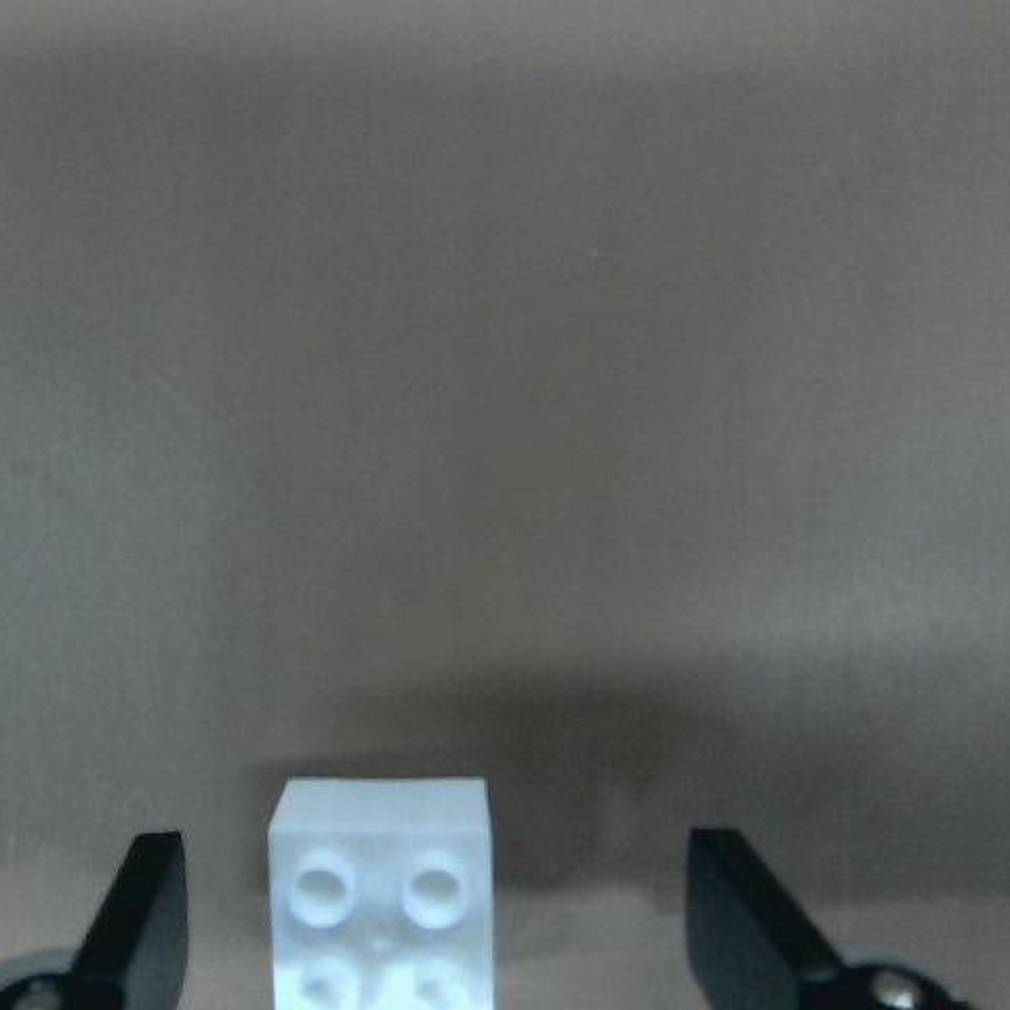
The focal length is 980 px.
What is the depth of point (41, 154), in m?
0.157
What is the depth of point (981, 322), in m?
0.149
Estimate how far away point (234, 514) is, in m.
0.160
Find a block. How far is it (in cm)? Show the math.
Location: (377, 863)
Edge pixels: (270, 894), (491, 894)
Span in the image = 491 - 270 = 221 px
Physical span ≈ 3.3 cm
Depth = focal length * physical span / span in the image = 980 * 3.3 / 221 = 14.6 cm
